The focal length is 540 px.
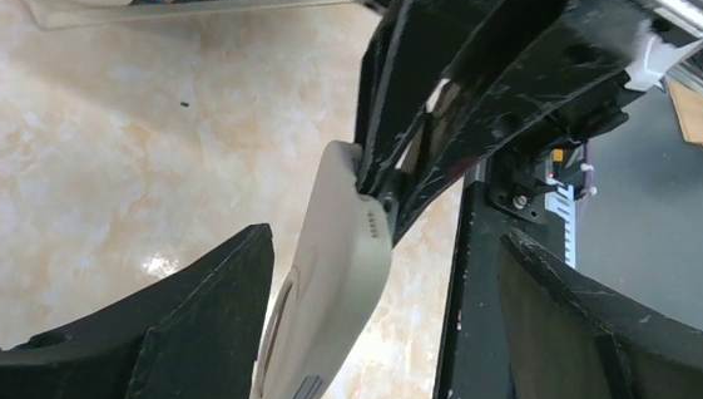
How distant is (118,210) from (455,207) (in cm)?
28.8

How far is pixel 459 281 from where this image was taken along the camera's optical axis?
47.8cm

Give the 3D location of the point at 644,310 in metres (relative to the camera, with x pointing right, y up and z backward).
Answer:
(0.049, -0.019, -0.089)

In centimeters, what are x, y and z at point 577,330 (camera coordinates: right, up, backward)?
(3.6, -2.1, -8.5)

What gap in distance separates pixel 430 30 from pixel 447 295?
1.183 feet

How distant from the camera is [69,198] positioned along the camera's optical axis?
1.187 feet

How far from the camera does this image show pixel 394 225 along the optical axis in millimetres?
179

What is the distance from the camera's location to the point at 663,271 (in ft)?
1.97

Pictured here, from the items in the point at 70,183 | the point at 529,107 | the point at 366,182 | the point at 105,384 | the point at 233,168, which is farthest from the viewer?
the point at 233,168

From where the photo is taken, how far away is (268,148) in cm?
44.4

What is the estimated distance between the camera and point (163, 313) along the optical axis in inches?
3.50

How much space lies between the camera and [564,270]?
107 mm

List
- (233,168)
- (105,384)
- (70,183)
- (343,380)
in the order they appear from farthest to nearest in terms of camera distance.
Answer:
1. (233,168)
2. (343,380)
3. (70,183)
4. (105,384)

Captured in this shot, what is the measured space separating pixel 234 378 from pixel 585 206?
553mm

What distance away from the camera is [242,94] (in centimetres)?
45.4

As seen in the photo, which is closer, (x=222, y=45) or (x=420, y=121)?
(x=420, y=121)

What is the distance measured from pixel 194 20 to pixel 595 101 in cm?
35.2

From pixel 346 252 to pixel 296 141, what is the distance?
31.7 cm

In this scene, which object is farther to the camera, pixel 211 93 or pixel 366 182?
pixel 211 93

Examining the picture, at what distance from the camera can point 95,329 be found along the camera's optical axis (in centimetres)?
8.1

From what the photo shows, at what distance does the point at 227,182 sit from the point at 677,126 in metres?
0.67

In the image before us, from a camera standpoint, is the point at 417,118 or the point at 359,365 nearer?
the point at 417,118

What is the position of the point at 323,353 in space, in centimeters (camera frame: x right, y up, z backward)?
(-0.8, -4.4, -15.9)
